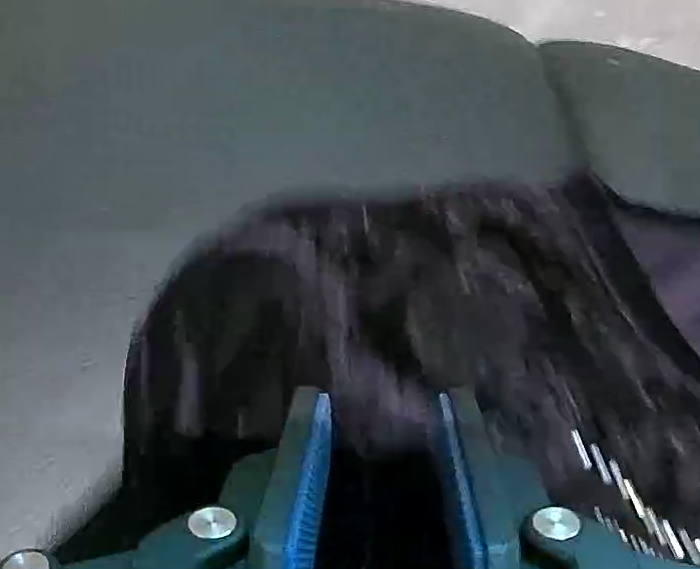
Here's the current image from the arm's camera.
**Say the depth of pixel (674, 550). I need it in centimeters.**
15.1 cm.

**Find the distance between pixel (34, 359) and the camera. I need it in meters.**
0.160 m.

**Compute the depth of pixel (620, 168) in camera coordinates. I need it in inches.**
9.3 in.

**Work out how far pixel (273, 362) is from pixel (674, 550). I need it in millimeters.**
129 mm.

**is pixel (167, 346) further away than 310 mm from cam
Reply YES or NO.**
NO.

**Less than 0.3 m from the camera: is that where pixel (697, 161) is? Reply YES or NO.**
YES.

